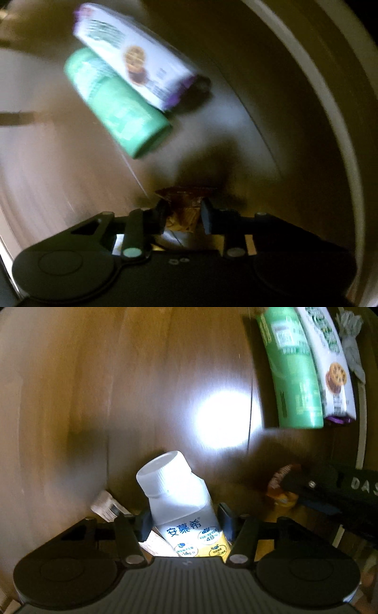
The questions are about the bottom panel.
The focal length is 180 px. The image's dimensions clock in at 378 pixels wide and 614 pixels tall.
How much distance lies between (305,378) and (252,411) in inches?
2.51

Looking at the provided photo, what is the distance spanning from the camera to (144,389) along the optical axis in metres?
0.150

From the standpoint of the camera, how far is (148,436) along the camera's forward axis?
15.7cm

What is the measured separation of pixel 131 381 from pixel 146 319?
0.071 metres

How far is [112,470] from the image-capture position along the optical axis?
0.523 feet

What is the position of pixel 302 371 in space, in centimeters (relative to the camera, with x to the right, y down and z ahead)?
(10.2, -8.1, 11.9)

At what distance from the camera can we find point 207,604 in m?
0.041

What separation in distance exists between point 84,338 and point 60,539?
186 millimetres

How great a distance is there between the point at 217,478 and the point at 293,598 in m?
0.137

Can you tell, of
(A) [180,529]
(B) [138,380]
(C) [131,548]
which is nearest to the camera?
(C) [131,548]

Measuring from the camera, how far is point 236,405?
160 mm

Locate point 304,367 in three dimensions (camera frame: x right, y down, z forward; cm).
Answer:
(10.4, -8.5, 11.8)

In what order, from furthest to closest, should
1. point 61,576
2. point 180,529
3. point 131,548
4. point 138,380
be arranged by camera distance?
1. point 138,380
2. point 180,529
3. point 131,548
4. point 61,576

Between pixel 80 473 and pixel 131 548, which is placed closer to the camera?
pixel 131 548

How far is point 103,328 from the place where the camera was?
13.0 centimetres

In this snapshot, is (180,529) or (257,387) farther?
(257,387)

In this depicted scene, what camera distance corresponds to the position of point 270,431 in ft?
0.550

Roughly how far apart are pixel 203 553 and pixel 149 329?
0.685 ft

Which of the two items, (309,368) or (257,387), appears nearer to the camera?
(309,368)

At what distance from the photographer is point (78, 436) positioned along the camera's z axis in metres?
0.148

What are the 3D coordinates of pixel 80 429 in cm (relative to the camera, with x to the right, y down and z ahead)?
(-10.5, -3.1, 14.7)

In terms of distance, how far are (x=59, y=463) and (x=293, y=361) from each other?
24.8cm

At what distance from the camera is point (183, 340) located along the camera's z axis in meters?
0.144
